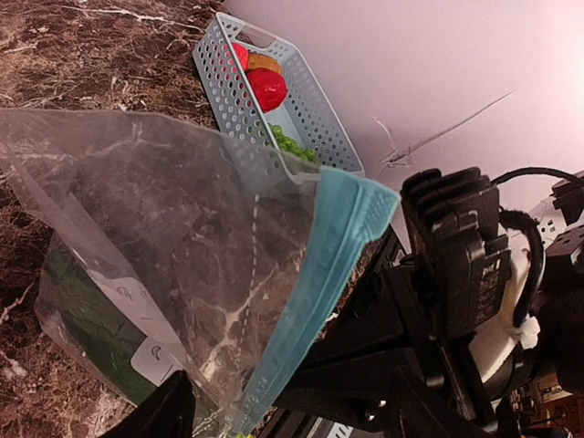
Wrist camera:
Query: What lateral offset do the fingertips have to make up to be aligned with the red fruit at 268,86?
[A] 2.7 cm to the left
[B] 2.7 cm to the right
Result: A
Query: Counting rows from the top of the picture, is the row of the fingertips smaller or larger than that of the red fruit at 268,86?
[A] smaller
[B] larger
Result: B
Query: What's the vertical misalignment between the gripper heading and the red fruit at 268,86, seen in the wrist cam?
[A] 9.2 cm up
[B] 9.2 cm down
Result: A
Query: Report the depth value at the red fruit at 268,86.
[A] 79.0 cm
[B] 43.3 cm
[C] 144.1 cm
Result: B
